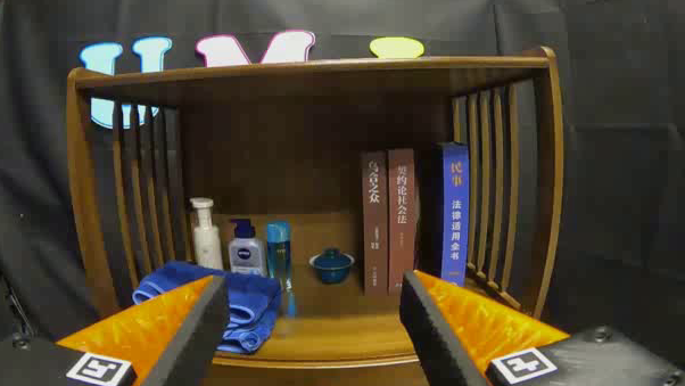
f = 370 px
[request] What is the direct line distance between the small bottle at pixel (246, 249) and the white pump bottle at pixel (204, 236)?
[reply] 7.5 centimeters
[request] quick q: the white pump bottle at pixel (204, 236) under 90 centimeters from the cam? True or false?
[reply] true
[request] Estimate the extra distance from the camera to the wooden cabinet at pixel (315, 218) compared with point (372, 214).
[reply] 15.7 centimeters
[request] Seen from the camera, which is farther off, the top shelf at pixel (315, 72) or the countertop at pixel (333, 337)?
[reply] the countertop
